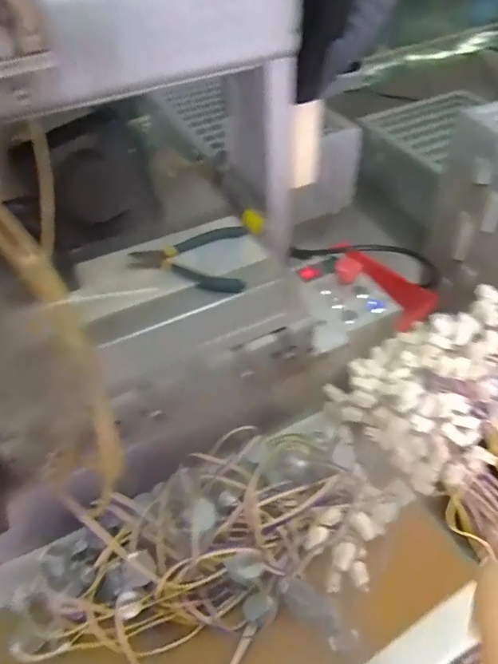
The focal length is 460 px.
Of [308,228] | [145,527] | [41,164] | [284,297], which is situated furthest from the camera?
[308,228]

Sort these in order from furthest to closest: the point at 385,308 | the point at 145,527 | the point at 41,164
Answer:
the point at 385,308 > the point at 145,527 > the point at 41,164

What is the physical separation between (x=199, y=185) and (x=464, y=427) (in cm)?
45.6

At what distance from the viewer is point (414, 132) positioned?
3.196ft

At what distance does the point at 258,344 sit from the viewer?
16.96 inches

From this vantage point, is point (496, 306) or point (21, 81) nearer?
point (21, 81)

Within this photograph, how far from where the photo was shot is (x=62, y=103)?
35.9 cm

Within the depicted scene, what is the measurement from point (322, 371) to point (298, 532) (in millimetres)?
169

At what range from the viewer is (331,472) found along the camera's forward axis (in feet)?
1.462

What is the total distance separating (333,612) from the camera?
436 mm

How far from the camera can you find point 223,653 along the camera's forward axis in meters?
0.435

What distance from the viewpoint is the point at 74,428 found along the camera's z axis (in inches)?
15.70

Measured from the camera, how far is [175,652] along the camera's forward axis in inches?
16.74

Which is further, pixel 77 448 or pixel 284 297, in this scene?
pixel 284 297

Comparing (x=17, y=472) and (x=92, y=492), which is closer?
(x=17, y=472)

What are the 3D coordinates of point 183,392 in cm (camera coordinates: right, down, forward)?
(-6.0, 5.6, 42.9)

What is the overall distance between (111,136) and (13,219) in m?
0.194

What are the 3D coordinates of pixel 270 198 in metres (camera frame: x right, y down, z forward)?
(0.027, -0.163, 0.565)

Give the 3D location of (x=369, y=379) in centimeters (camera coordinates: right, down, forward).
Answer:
(13.4, 5.3, 51.6)

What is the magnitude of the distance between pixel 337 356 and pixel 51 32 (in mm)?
381

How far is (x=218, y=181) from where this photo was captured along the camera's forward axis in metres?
0.645

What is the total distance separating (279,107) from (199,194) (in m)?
0.168
